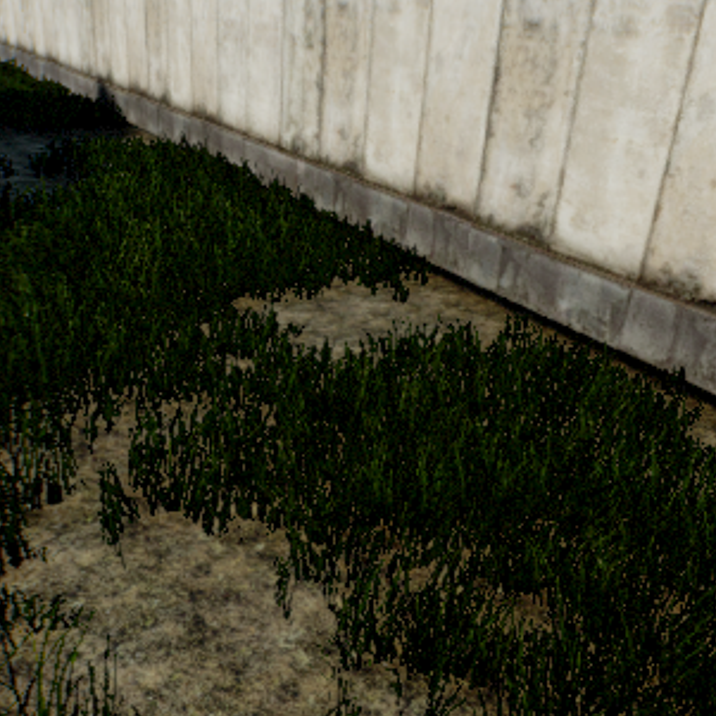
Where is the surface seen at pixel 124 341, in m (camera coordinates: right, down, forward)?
(-1.90, -0.12, 6.54)

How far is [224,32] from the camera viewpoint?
1384 cm

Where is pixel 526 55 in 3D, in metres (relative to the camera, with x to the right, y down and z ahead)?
(1.77, -3.10, 8.00)

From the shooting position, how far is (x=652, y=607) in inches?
146

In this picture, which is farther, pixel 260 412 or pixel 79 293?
pixel 79 293

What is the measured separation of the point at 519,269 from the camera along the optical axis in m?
8.45

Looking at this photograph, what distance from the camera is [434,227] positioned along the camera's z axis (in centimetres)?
964

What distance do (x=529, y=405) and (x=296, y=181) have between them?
24.3 ft

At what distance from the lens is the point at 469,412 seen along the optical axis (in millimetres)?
5714

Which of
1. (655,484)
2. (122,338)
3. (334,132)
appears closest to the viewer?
(655,484)

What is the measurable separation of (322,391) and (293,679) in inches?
101

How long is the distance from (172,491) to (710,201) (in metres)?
5.00

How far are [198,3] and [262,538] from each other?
41.6 feet

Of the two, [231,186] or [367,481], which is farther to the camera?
[231,186]

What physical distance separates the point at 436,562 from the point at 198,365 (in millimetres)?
2936

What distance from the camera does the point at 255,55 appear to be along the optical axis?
1303 cm

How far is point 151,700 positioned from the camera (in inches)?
132

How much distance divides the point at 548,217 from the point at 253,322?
10.7 ft

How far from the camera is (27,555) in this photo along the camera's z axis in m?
4.17

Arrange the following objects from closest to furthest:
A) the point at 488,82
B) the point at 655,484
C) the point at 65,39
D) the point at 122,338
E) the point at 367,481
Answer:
the point at 655,484, the point at 367,481, the point at 122,338, the point at 488,82, the point at 65,39

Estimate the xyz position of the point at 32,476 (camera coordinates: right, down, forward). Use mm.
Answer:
(-2032, 764, 4958)

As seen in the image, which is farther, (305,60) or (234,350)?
(305,60)

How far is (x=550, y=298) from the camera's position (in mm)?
8109
